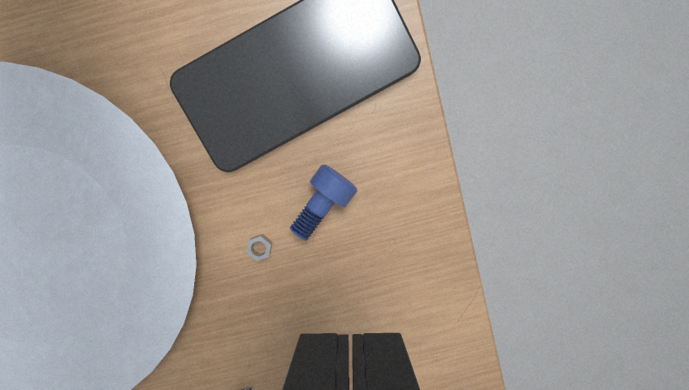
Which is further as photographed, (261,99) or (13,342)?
(13,342)

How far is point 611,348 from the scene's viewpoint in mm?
1128

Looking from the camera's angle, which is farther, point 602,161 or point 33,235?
point 602,161

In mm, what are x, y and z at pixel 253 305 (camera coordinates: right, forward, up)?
(-68, 319, -82)

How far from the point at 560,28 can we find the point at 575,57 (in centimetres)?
7.8

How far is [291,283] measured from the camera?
31.7 cm

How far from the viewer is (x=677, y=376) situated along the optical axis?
3.746 feet

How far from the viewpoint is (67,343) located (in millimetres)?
316

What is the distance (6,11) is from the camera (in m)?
0.29

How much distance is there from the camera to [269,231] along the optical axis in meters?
0.31

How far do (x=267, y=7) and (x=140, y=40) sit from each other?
0.09m

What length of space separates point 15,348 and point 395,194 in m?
0.30

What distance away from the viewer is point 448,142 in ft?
1.00

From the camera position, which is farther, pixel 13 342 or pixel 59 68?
pixel 13 342

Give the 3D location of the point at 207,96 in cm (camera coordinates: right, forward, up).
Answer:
(-9.2, 28.9, 6.6)

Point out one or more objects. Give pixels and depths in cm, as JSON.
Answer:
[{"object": "plate", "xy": [84, 240], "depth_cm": 30.6}, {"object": "nut", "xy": [254, 253], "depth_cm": 30.8}, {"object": "bolt", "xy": [322, 200], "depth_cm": 28.5}, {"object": "phone", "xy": [292, 75], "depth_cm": 28.7}]

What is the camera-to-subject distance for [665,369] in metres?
1.14

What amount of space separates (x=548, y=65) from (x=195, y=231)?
98.4cm
